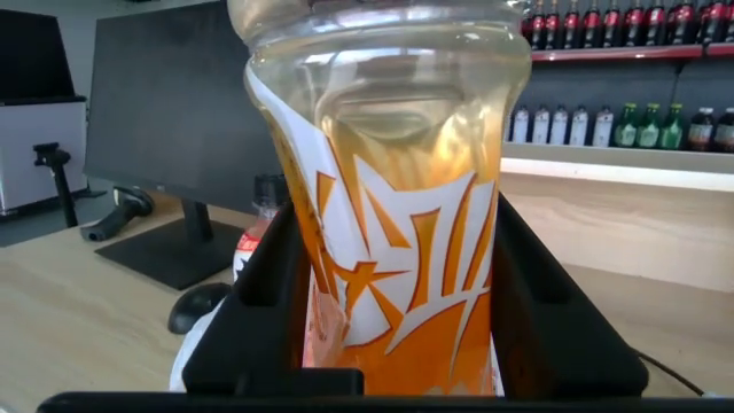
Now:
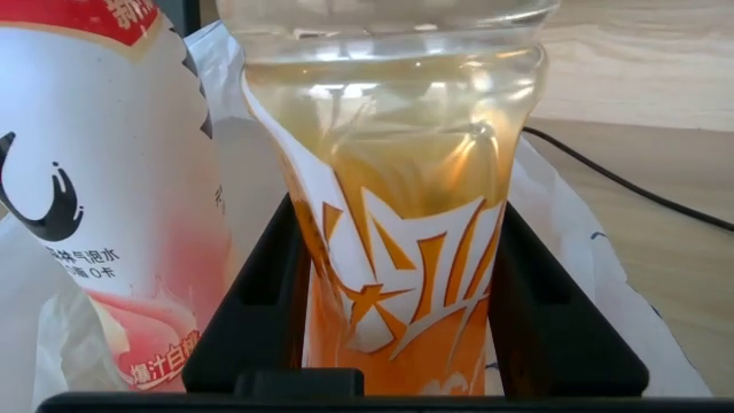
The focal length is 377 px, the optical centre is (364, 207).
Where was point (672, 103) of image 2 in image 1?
[618, 255]
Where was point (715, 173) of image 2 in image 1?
[643, 313]
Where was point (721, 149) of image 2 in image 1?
[653, 294]
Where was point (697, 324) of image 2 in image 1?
out of view
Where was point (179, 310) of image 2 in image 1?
hidden
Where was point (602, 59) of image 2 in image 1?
[565, 220]
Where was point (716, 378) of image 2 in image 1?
out of view
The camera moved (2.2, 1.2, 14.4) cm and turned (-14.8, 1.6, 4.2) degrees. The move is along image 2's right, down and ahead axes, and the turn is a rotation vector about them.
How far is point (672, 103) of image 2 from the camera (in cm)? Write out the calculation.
Same point in image 1: (618, 255)
Lens distortion: small
Corrected for the turn = (618, 255) rotated by (14.8, -1.6, -4.2) degrees = (604, 139)
Shift in x = 604 − 672 = -68 px
Pixels from centre = 604 − 364 = 240 px
Depth = (focal length × move right − pixels from centre × move ahead) / shift = (377 × 2.2 − 240 × 14.4) / (-68) = (829.4 − 3456) / (-68) = -2626.6 / (-68) = 38.6 cm
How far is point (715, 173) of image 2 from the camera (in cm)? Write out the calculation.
Same point in image 1: (643, 313)
Lens distortion: small
Corrected for the turn = (643, 313) rotated by (14.8, -1.6, -4.2) degrees = (622, 193)
Shift in x = 622 − 715 = -93 px
Pixels from centre = 622 − 364 = 258 px
Depth = (focal length × move right − pixels from centre × move ahead) / shift = (377 × 2.2 − 258 × 14.4) / (-93) = (829.4 − 3715.2) / (-93) = -2885.8 / (-93) = 31.0 cm
